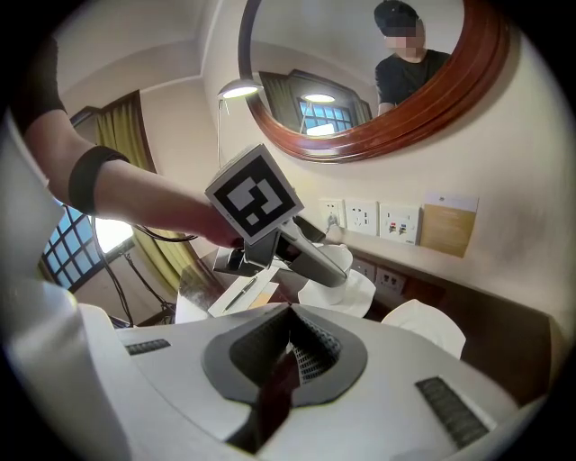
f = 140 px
Input: Camera-to-white saucer at [353, 293] range? Use cm.
Output: 24.3 cm
Input: Check which of pixel [308, 155] and pixel [345, 112] is farther from the camera.
Output: pixel [308, 155]
Input: Can you tell how far pixel [403, 165] is from the camera? Use cm.
Output: 19.6 cm
Input: the depth at pixel [189, 129]? Use cm.
Output: 81.9 cm
Input: What is the depth value of pixel [199, 132]? Use cm.
Output: 87.5 cm
Input: what is distance between the white saucer at [353, 293] and pixel [199, 132]
Use cm.
Output: 147.8 cm
